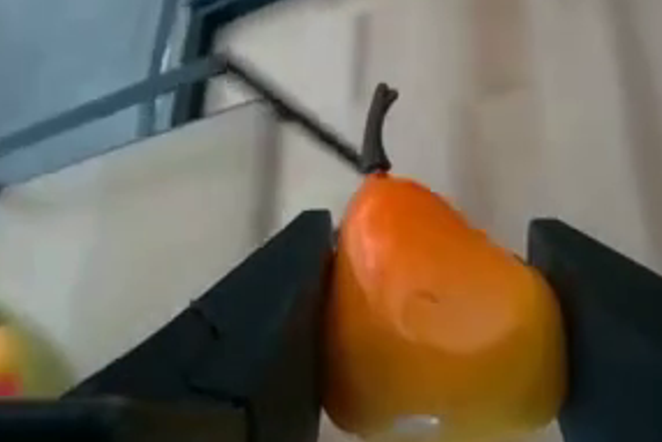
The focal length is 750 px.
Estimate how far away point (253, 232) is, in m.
0.300
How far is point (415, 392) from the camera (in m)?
0.081
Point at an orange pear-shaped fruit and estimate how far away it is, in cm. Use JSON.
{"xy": [434, 329], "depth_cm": 8.3}
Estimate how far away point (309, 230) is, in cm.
10.0
